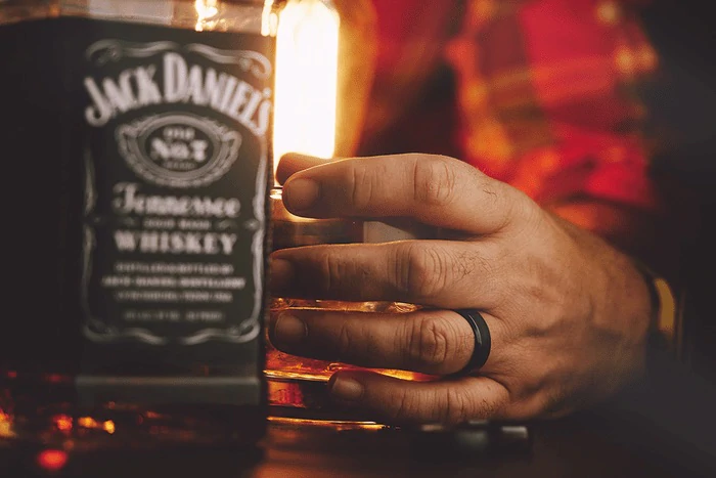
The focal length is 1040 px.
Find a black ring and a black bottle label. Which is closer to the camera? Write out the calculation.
Black ring: pixel (479, 341), depth ≈ 37.4 cm
Black bottle label: pixel (172, 184), depth ≈ 29.8 cm
Compare the depths: 29.8 < 37.4
Answer: black bottle label
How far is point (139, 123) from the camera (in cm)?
29.7
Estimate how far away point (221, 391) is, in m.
0.298
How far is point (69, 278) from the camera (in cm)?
29.2
